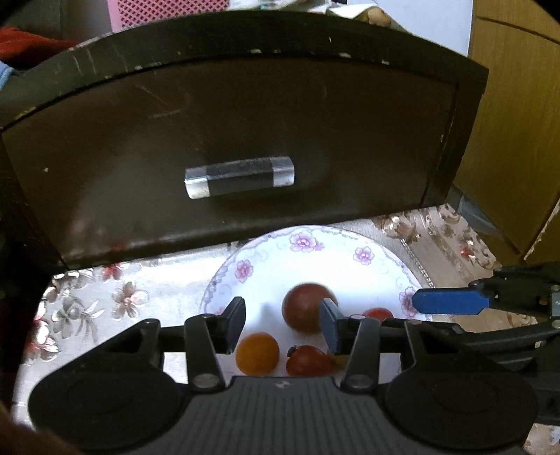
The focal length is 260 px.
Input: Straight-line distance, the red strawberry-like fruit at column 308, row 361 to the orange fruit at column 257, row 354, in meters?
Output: 0.034 meters
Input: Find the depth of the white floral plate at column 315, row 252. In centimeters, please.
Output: 24.4 centimeters
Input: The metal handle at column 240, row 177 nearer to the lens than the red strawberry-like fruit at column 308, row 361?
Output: no
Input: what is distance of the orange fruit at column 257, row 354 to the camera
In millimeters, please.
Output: 165 millimeters
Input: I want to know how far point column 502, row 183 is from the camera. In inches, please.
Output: 21.1 inches
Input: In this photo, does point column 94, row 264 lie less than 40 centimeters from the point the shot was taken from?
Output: yes
